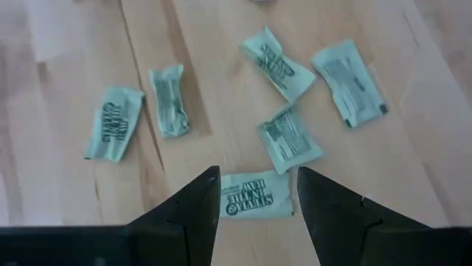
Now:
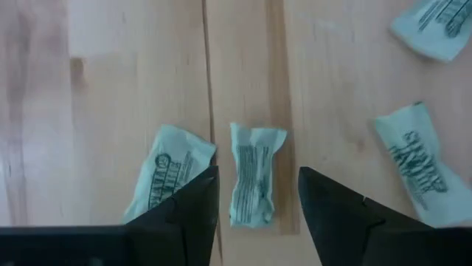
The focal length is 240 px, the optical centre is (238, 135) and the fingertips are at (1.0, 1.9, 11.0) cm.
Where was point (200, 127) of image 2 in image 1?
[132, 82]
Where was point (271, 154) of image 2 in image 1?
[177, 80]
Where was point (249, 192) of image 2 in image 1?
[168, 109]
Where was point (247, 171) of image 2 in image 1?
[163, 95]
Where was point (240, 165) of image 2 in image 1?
[157, 92]
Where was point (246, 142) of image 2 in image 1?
[159, 77]
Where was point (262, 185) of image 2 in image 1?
[176, 103]
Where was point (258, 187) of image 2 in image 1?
[173, 104]
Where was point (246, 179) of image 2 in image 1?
[164, 101]
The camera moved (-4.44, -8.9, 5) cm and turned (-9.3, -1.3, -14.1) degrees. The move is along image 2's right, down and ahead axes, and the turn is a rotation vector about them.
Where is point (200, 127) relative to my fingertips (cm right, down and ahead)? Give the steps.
Same point in image 1: (132, 82)
Lens distortion: small
Corrected for the turn = (132, 82) rotated by (9.3, 1.3, 14.1) degrees = (154, 15)
Shift in y = 15 - 127 = -112 px
Pixels from centre = 15 - 135 = -120 px
Depth = (focal length * move down - pixels from centre * move ahead) / shift = (240 * (-8.9) - (-120) * 5) / (-112) = (-2136 - (-600)) / (-112) = -1536 / (-112) = 13.7 cm
Right of the camera = (x - centre x) * depth / focal length = (200 - 238) * 13.7 / 240 = -2.2 cm
Down from the camera = (y - centre y) * depth / focal length = (127 - 135) * 13.7 / 240 = -0.5 cm
From the fingertips = (right, down, depth) - fingertips = (-2.2, -0.5, 13.7) - (1.0, 1.9, 11.0) = (-3.2, -2.4, 2.7) cm
Would the fingertips close on that exact spot? no
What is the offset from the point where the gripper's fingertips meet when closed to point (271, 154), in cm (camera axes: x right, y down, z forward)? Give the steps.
Same point in image 1: (177, 80)
Lens distortion: small
Corrected for the turn = (177, 80) rotated by (9.3, 1.3, 14.1) degrees = (200, 24)
Shift in y = 24 - 154 = -130 px
Pixels from centre = 24 - 135 = -111 px
Depth = (focal length * move down - pixels from centre * move ahead) / shift = (240 * (-8.9) - (-111) * 5) / (-130) = (-2136 - (-555)) / (-130) = -1581 / (-130) = 12.2 cm
Right of the camera = (x - centre x) * depth / focal length = (271 - 238) * 12.2 / 240 = 1.7 cm
Down from the camera = (y - centre y) * depth / focal length = (154 - 135) * 12.2 / 240 = 1.0 cm
From the fingertips = (right, down, depth) - fingertips = (1.7, 1.0, 12.2) - (1.0, 1.9, 11.0) = (0.7, -0.9, 1.2) cm
Would the fingertips close on that exact spot? no
